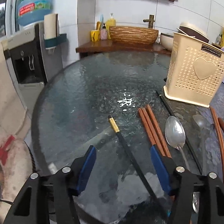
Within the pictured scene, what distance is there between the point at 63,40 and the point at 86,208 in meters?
0.870

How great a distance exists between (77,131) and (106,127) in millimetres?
52

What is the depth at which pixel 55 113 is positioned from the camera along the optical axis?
0.225 m

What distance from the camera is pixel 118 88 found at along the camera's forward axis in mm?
289

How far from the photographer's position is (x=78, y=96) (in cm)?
26.8

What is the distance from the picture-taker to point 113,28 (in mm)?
666

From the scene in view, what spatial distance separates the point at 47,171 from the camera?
136mm

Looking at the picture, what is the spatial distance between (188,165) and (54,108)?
0.275m

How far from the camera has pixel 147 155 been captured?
15.6cm

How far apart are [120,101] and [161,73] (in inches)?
8.82

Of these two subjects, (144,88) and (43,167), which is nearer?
(43,167)

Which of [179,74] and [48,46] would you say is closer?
[179,74]

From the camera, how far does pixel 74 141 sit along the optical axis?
17.6 cm

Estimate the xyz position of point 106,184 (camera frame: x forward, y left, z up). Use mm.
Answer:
(128, 9, -91)

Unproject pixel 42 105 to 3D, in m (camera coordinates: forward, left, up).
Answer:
(0.247, 0.169, 0.017)

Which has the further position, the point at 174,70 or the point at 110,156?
the point at 174,70

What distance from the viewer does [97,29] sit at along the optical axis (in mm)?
927
